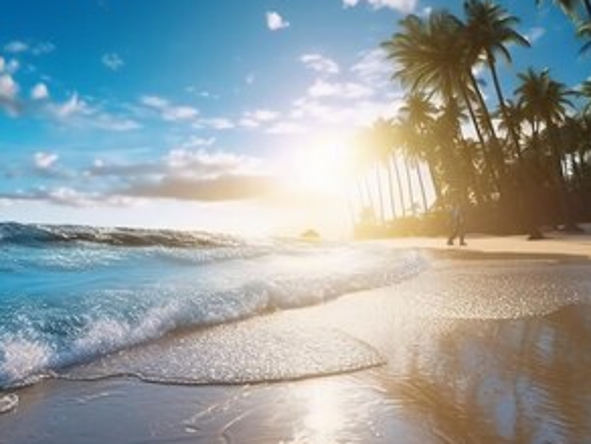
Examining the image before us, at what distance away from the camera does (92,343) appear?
18.3 feet

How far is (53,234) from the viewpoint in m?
30.0

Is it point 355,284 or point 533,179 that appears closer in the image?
point 355,284

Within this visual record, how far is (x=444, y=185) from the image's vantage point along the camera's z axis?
58950 millimetres

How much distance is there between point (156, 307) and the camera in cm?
696

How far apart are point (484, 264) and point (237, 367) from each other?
10897 mm

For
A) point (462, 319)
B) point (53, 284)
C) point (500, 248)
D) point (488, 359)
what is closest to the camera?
point (488, 359)

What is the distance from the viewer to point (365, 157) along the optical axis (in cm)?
7853

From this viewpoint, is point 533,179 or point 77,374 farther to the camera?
point 533,179

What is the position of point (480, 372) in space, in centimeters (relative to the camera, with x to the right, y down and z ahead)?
(148, 117, 435)

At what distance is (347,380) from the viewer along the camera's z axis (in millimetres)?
4333

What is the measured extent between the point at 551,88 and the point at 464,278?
121 ft

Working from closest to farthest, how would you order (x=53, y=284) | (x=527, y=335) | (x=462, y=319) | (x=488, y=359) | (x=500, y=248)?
(x=488, y=359) < (x=527, y=335) < (x=462, y=319) < (x=53, y=284) < (x=500, y=248)

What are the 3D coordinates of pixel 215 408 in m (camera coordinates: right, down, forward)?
(-0.54, 1.25, 3.78)

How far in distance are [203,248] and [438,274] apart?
1700 centimetres

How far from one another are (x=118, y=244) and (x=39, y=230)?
6720 mm

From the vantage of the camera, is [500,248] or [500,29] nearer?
[500,248]

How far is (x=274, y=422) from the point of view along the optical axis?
11.4 ft

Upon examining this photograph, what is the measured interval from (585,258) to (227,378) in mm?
13662

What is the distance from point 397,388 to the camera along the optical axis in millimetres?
4072

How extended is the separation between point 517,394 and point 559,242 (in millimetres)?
22818

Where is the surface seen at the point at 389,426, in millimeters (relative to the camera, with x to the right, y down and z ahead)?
(570, 1210, 3324)

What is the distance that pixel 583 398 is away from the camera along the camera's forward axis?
356cm
